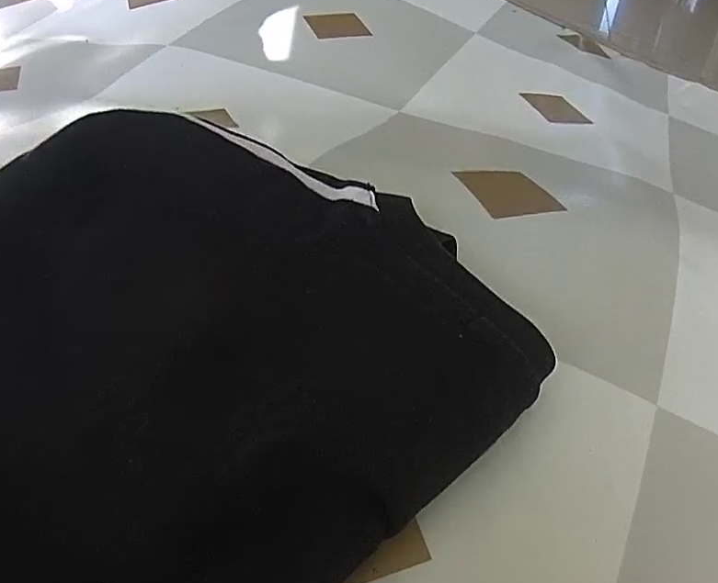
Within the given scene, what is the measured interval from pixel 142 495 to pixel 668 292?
23.8 cm

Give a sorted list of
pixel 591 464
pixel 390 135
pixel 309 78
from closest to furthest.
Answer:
1. pixel 591 464
2. pixel 390 135
3. pixel 309 78

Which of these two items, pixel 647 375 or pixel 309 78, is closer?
pixel 647 375

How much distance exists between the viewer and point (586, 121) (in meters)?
0.468

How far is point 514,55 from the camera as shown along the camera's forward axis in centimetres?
53.9

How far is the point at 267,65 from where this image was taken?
443 millimetres

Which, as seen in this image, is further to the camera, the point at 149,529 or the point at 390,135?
the point at 390,135

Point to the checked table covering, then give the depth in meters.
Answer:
(609, 380), 0.242 meters

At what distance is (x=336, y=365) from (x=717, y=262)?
0.230 metres

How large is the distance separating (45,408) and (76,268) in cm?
4.2

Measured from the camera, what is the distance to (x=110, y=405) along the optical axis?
14.8cm

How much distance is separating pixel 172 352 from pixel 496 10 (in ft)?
1.868

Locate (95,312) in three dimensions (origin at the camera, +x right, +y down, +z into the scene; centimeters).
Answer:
(-6.5, 0.4, 16.2)

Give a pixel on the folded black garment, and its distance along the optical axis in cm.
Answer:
[31,398], 14.4 cm

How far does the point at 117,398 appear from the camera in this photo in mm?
149

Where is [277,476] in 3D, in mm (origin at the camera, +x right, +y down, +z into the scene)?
(-21, 48, 173)

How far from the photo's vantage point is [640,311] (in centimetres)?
27.0

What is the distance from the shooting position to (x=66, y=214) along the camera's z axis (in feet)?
0.590

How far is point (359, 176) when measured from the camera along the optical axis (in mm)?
315
